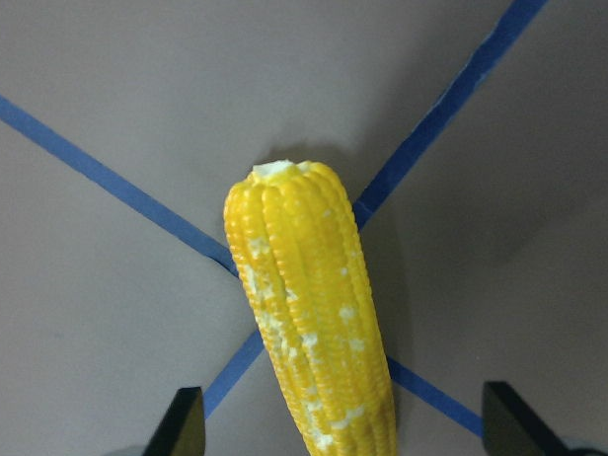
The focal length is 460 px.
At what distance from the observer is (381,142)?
0.635ft

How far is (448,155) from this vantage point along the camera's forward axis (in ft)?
0.632

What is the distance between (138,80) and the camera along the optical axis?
0.632ft

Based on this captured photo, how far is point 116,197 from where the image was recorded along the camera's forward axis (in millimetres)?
211

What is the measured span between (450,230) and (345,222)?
60mm

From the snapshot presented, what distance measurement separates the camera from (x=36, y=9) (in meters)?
0.186

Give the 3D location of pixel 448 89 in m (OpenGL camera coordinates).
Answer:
(0.058, 0.056, -0.184)

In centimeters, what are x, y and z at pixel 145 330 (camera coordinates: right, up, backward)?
(-8.1, -5.2, -23.4)

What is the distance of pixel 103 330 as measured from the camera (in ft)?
0.776

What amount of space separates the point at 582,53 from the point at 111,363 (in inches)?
10.25

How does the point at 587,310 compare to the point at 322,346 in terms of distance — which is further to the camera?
the point at 587,310

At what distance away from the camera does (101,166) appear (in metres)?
0.207

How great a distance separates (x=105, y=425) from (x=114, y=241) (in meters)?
0.114

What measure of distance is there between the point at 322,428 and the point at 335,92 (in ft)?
0.461

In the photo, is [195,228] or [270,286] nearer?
[270,286]

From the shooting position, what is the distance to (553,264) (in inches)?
7.99

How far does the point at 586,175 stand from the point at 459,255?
0.061 meters

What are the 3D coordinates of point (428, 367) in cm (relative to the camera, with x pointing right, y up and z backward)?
(6.2, -6.9, -22.6)

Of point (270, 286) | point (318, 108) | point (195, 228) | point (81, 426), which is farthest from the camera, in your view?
point (81, 426)

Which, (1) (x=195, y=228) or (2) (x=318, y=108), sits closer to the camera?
(2) (x=318, y=108)

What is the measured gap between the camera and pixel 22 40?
0.625ft

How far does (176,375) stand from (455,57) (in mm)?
203

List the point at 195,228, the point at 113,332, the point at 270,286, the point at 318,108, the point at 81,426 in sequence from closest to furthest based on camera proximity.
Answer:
the point at 270,286 < the point at 318,108 < the point at 195,228 < the point at 113,332 < the point at 81,426
